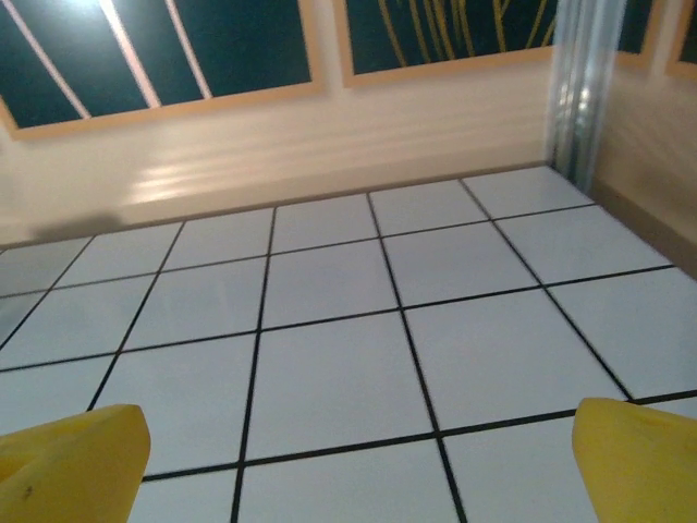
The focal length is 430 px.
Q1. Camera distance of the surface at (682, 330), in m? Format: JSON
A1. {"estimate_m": 0.250}

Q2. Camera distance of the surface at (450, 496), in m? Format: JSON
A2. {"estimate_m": 0.189}

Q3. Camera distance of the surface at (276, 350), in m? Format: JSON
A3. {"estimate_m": 0.281}

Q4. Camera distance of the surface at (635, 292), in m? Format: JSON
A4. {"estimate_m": 0.281}

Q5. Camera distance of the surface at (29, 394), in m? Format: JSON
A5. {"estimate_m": 0.276}

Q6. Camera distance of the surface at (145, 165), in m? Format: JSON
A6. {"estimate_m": 0.468}

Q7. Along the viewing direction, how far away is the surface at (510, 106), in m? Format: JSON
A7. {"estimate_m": 0.469}

